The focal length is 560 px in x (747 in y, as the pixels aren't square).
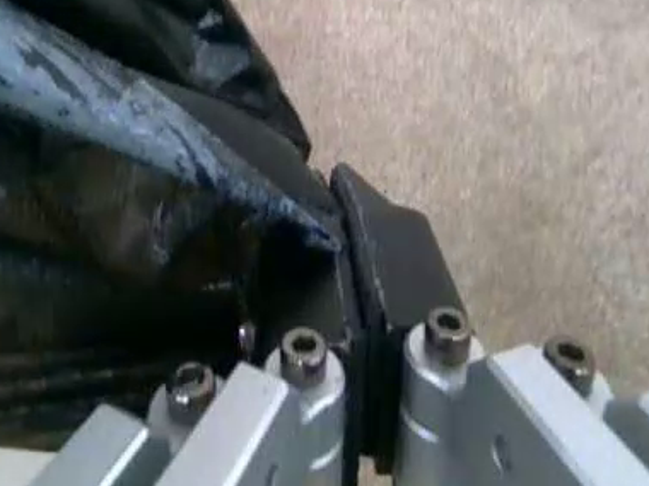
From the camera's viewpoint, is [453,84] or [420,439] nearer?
[420,439]

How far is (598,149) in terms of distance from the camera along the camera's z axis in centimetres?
31.7

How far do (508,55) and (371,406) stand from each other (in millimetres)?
280

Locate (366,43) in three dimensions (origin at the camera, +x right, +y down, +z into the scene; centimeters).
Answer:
(2.5, -9.4, 34.7)

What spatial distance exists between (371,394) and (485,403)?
0.073 ft

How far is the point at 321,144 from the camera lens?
324mm

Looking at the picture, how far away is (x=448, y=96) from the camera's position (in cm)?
33.2

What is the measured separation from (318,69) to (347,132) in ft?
0.130

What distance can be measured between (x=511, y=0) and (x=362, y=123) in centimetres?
11.5

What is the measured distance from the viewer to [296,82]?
33.9 cm

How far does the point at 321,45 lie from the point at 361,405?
274 millimetres

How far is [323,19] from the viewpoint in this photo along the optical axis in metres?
0.354

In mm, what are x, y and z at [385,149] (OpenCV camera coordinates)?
(33, -41, 322)

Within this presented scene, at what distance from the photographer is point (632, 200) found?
12.03 inches

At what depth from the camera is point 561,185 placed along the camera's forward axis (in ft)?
1.017

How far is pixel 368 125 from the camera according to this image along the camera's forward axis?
32.7 cm

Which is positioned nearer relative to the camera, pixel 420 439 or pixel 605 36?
pixel 420 439

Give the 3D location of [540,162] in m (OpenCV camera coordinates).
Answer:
(0.117, -0.034, 0.315)

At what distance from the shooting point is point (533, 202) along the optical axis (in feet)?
1.009

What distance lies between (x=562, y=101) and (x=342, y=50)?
12.9 centimetres
